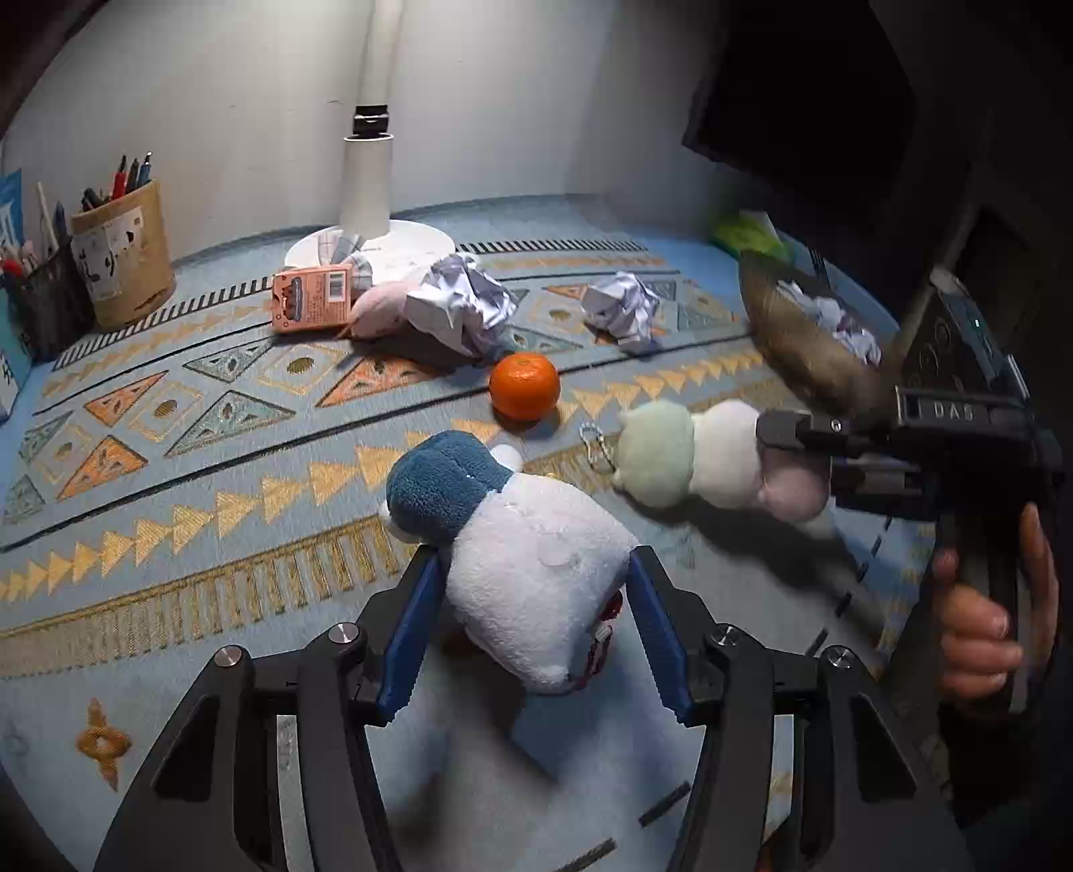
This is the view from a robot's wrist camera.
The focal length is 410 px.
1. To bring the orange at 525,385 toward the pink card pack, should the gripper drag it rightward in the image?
no
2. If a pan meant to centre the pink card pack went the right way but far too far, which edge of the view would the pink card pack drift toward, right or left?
right
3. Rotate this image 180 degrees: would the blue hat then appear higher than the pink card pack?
yes
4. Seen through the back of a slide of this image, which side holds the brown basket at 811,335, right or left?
left
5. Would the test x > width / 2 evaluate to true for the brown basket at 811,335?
yes
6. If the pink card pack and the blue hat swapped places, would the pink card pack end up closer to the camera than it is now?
yes
